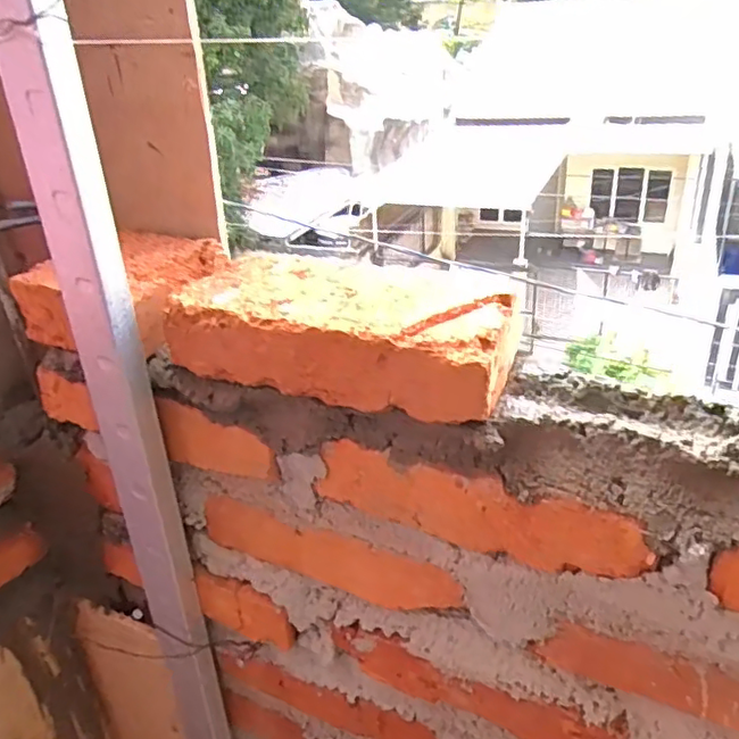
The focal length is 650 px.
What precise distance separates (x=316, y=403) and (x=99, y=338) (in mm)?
138

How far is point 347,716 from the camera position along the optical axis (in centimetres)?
50.0

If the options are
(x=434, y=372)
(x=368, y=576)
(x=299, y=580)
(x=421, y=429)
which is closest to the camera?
(x=434, y=372)

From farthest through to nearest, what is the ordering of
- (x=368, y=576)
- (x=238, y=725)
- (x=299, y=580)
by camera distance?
(x=238, y=725) → (x=299, y=580) → (x=368, y=576)

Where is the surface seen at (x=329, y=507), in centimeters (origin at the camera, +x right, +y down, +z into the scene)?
(-2.6, 8.7, 41.3)

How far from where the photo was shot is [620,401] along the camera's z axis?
1.129 ft

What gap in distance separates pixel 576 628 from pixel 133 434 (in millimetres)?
289

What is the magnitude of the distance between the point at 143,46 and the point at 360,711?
49.8cm

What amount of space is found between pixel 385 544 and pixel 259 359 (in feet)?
0.455

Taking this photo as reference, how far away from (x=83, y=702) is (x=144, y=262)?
1.609 feet

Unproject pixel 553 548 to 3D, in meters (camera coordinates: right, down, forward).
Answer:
(0.094, 0.091, 0.341)

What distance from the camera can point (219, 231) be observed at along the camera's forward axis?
1.545ft

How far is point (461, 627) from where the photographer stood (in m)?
0.416

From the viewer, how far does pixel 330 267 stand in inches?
16.54

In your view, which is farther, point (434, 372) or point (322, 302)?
point (322, 302)

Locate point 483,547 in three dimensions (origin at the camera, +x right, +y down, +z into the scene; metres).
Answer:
(0.062, 0.097, 0.363)

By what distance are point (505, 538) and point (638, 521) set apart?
68 millimetres

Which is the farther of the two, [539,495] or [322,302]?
[322,302]

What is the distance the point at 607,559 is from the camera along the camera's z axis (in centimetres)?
33.0

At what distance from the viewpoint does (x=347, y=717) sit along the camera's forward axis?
500mm

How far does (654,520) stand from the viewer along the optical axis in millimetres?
313

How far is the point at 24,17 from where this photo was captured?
0.292 m

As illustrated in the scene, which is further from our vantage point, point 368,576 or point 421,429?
point 368,576
